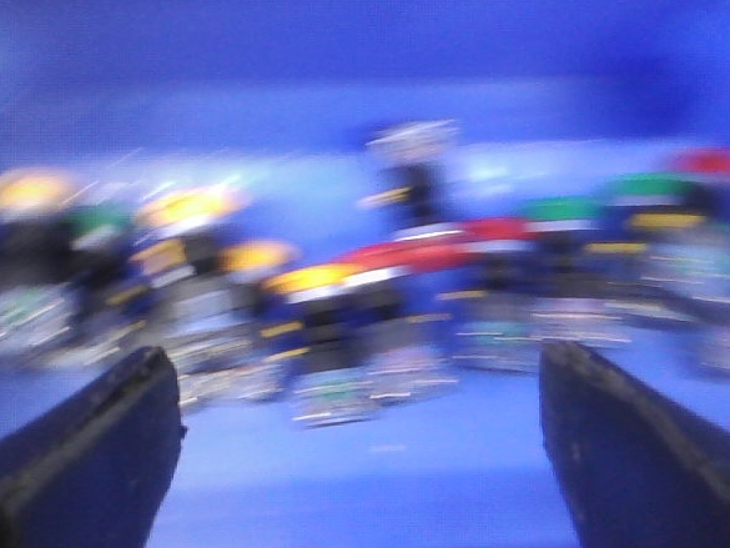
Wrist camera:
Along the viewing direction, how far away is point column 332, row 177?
34.1 cm

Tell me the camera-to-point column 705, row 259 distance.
27.9 cm

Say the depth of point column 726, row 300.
27.4 cm

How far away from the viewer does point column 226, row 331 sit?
28.4 cm

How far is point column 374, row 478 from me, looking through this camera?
30.3 cm

